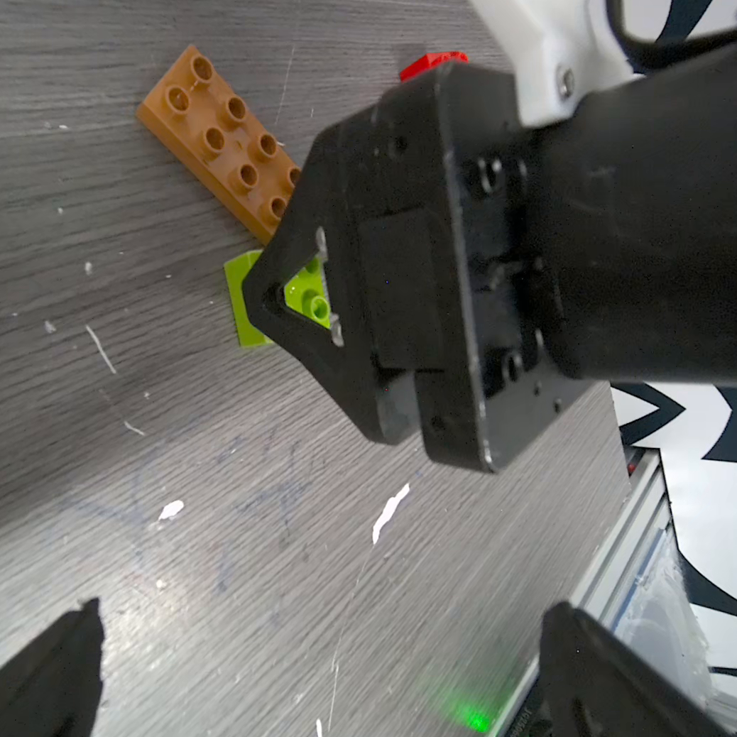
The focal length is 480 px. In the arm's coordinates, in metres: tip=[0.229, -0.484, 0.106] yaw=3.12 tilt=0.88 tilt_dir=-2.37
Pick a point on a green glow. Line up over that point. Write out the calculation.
Green glow: pixel (469, 715)
Spot straight below the gripper: (148, 555)
Offset right in the picture ≈ 0.186 m
Offset up in the picture ≈ -0.110 m
Picture right, in the arm's axes = (cos(yaw), sin(yaw)) = (cos(3.12), sin(3.12)) = (-1.000, 0.022)
Picture up, in the arm's axes = (-sin(yaw), cos(yaw)) = (-0.022, -1.000)
Move = offset right × picture right + offset up × picture up = 0.186 × (-1.000, 0.022) + (-0.110) × (-0.022, -1.000) = (-0.184, 0.114) m
New position = tip + move = (0.229, -0.484) + (-0.184, 0.114) = (0.045, -0.370) m
Length of the move = √((-0.184)² + 0.114²) = 0.216 m
Lined up before the move (within 0.02 m)? 0.216 ≥ 0.02, so no
